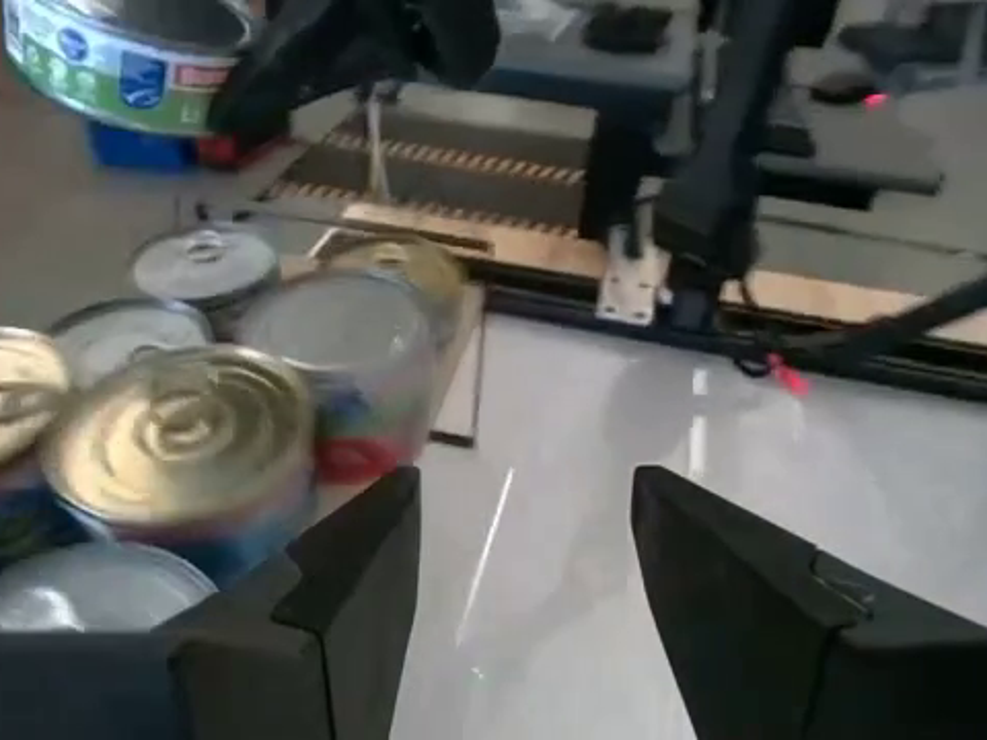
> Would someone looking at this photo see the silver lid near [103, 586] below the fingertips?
Yes.
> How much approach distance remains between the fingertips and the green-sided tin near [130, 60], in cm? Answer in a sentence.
Looking down the gripper's axis, the fingertips are behind the green-sided tin near [130, 60] by 14.3 cm.
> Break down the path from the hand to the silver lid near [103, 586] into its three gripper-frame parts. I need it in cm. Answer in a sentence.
Expressed in the hand's own frame, the displacement to the silver lid near [103, 586] is 11.2 cm to the left, 6.3 cm down and 5.7 cm forward.
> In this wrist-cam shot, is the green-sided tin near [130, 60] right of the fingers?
No.
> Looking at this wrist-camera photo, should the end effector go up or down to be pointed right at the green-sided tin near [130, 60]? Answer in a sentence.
To point straight at the green-sided tin near [130, 60], the robot's hand shifts in its camera picture up.
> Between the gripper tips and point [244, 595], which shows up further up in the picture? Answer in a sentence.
In the picture, the gripper tips appear further up.
